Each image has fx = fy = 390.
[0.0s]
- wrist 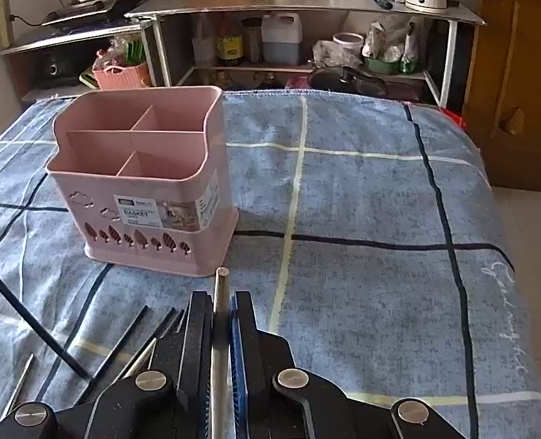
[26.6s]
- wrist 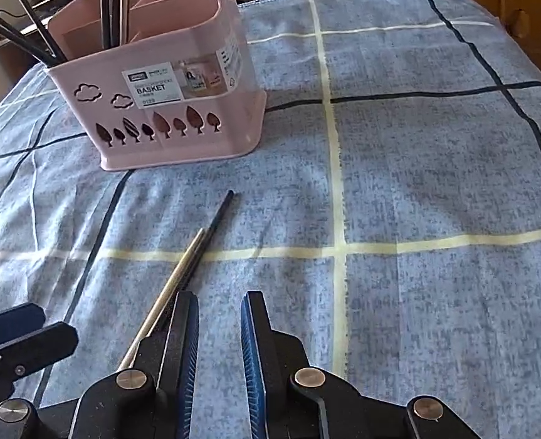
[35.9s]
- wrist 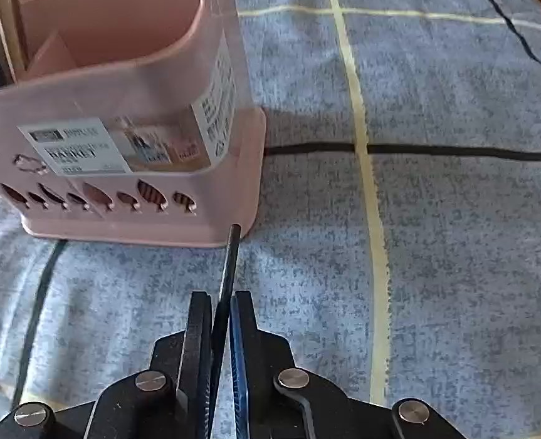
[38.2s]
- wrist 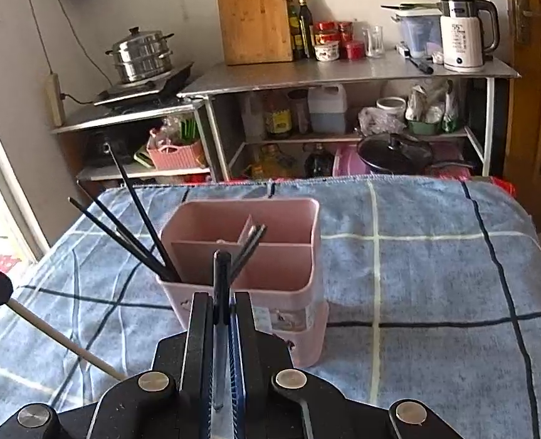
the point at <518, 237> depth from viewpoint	467 mm
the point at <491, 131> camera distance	1162 mm
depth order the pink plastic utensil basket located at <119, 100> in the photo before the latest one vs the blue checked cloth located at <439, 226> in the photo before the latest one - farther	The blue checked cloth
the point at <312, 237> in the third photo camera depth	182 mm
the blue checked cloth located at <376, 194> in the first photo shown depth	409 mm
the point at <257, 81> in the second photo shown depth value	329 mm
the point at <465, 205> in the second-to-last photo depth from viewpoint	180 mm
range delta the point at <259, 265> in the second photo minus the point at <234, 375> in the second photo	39 mm
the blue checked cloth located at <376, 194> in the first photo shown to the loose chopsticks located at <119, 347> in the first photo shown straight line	297 mm
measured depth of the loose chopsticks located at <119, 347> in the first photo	287 mm
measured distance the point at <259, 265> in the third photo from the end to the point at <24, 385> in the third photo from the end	170 mm
